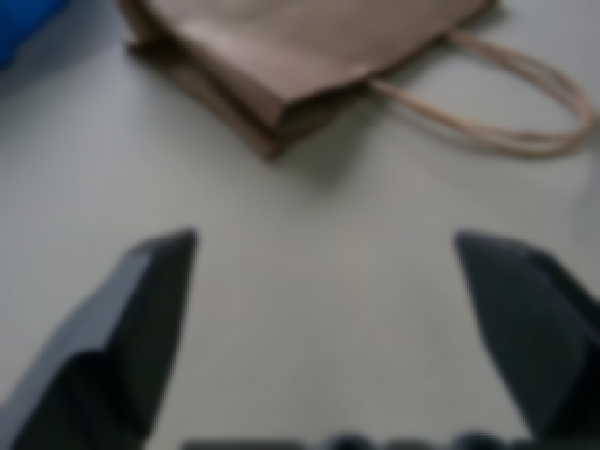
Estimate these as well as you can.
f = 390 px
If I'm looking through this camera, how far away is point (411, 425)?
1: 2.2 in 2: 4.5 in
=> 2
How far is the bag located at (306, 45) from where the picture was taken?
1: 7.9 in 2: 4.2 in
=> 1
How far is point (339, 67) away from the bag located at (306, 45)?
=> 0.9 in.
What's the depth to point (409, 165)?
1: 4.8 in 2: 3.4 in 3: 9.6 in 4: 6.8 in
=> 4
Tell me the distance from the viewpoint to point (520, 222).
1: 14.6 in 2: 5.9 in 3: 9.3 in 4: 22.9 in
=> 2
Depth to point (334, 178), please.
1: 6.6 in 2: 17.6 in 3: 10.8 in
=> 1
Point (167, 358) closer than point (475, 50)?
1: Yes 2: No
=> 1
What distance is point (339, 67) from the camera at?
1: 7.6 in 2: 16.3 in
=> 1
